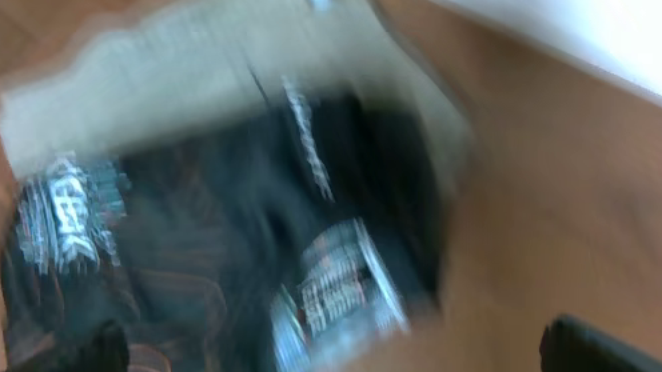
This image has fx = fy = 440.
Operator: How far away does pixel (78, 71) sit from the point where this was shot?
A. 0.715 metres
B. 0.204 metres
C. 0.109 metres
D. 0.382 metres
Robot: D. 0.382 metres
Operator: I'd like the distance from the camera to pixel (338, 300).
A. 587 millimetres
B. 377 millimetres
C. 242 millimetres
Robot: C. 242 millimetres
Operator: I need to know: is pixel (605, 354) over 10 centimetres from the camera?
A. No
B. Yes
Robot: A. No
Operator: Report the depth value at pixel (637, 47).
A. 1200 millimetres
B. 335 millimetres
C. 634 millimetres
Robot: B. 335 millimetres
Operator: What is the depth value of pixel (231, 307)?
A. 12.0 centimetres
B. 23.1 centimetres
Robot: B. 23.1 centimetres
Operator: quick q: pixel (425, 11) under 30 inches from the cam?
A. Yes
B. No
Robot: A. Yes
